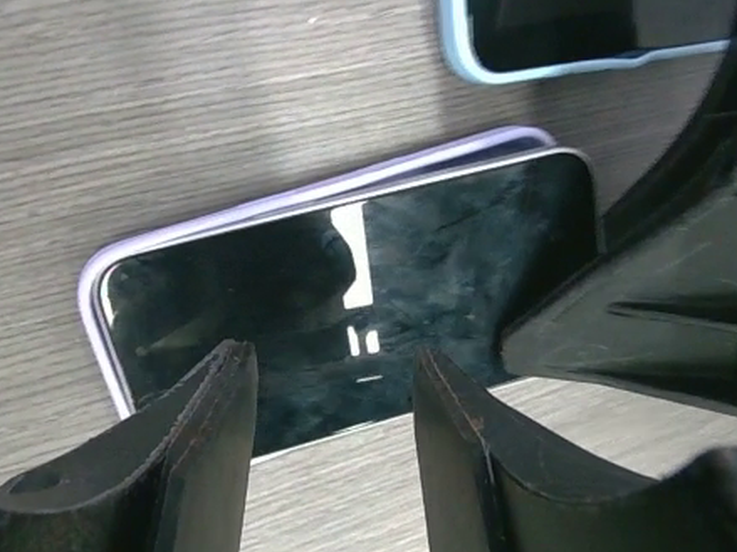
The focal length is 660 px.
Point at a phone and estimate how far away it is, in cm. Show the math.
Location: (351, 279)
Edges: (104, 371), (598, 245)
Size in the image = √((598 − 104)² + (371 − 245)²) = 510 px
Actual size ≈ 15.1 cm
Distance = focal length × actual size ÷ size in the image = 660 × 15.1 ÷ 510 = 19.5 cm
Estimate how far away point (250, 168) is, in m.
0.190
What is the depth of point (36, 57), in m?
0.165
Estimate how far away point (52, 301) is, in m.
0.180
